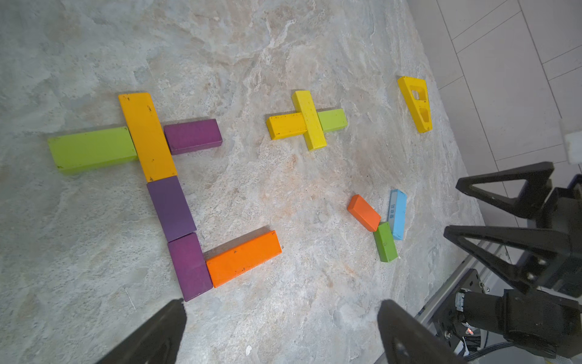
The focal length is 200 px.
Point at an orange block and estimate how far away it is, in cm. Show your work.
Position in the image: (239, 259)
Edges: (210, 274), (278, 240)
Apparent span = √((278 − 210)² + (274 − 240)²) = 76 px
Actual span ≈ 8.4 cm
Depth = focal length × actual span / apparent span = 200 × 8.4 / 76 = 22.1 cm
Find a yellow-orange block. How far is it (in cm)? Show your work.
Position in the image: (142, 120)
Edges: (133, 93), (162, 178)
Apparent span = √((162 − 133)² + (178 − 93)²) = 90 px
Actual span ≈ 8.8 cm
Depth = focal length × actual span / apparent span = 200 × 8.8 / 90 = 19.6 cm
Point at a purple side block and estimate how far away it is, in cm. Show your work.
Position in the image: (192, 135)
Edges: (167, 140), (219, 130)
Apparent span = √((219 − 167)² + (140 − 130)²) = 53 px
Actual span ≈ 5.7 cm
Depth = focal length × actual span / apparent span = 200 × 5.7 / 53 = 21.5 cm
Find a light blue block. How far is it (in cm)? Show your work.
Position in the image: (397, 210)
Edges: (395, 239), (398, 189)
Apparent span = √((398 − 395)² + (239 − 189)²) = 50 px
Actual span ≈ 8.8 cm
Depth = focal length × actual span / apparent span = 200 × 8.8 / 50 = 35.2 cm
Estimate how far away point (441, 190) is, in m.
0.483
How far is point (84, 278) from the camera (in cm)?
18.0
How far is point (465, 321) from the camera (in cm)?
40.6
